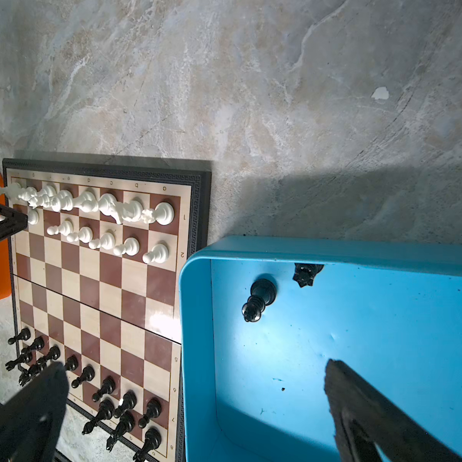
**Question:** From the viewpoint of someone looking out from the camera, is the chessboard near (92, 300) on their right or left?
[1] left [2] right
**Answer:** 1

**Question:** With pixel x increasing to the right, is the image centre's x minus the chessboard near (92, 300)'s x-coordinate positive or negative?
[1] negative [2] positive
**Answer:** 2

